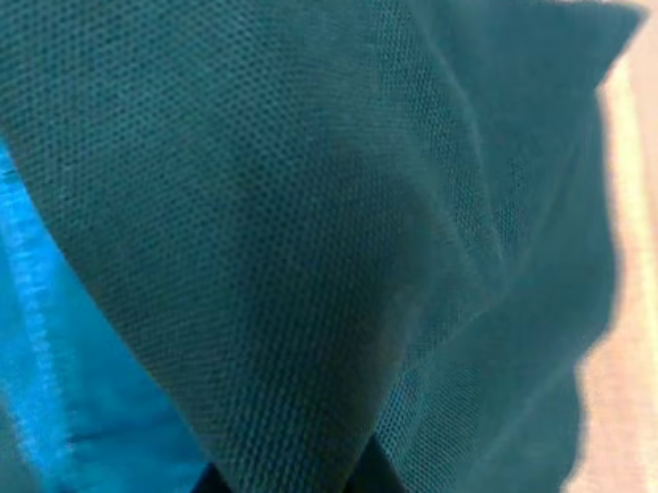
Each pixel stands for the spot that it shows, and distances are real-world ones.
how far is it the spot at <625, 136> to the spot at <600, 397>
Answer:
18.8 cm
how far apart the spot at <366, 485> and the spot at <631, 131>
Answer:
38.8 cm
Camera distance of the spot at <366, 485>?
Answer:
6.3 cm
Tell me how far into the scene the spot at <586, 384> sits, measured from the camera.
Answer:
37.4 cm
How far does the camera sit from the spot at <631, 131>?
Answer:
37.0 cm
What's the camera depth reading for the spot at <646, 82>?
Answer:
35.2 cm
